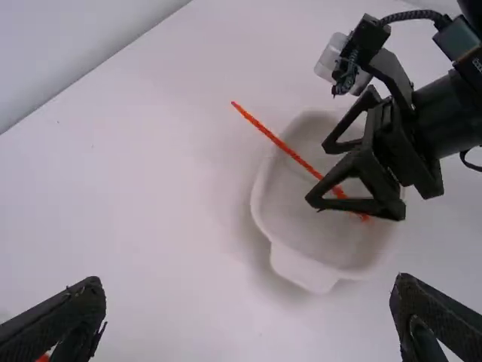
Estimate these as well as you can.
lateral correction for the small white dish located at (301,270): right
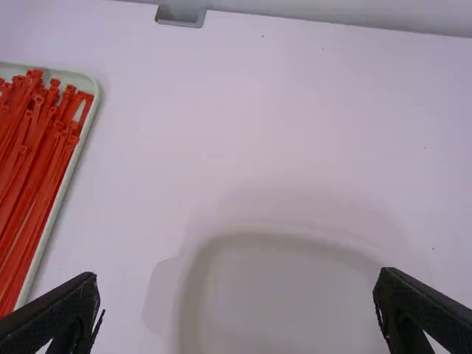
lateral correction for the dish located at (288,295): right
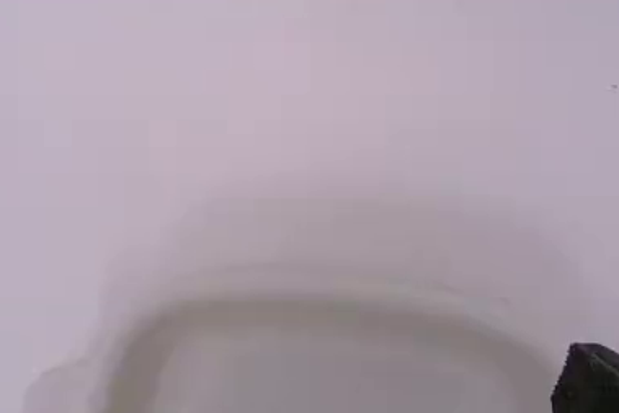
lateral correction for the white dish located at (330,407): right
